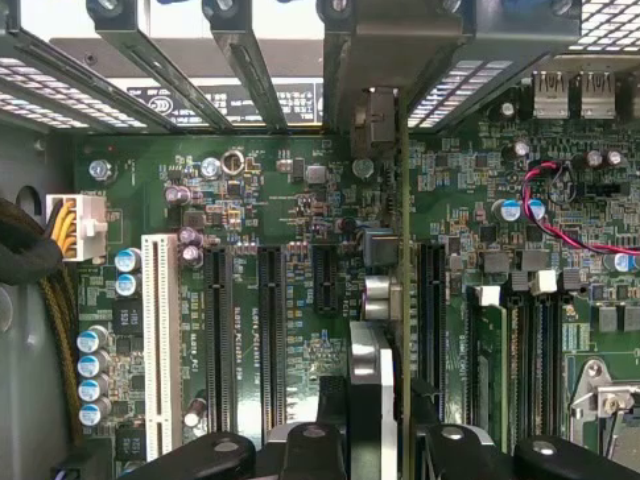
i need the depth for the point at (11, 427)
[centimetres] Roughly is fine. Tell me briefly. From the viewpoint of this photo, the point at (11, 427) is 17 centimetres away.
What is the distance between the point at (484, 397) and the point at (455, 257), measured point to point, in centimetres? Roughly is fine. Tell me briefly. From the point at (484, 397) to the point at (455, 257) it is 6 centimetres.
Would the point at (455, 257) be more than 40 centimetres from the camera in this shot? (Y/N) N
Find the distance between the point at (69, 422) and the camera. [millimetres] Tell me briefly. The z-distance from the camera to the point at (69, 422) is 207 millimetres.
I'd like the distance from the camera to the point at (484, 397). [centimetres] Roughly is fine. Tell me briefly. Seen from the camera, the point at (484, 397) lies at a depth of 20 centimetres.
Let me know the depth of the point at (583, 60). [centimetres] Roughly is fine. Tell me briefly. From where the picture was taken, the point at (583, 60) is about 17 centimetres away.
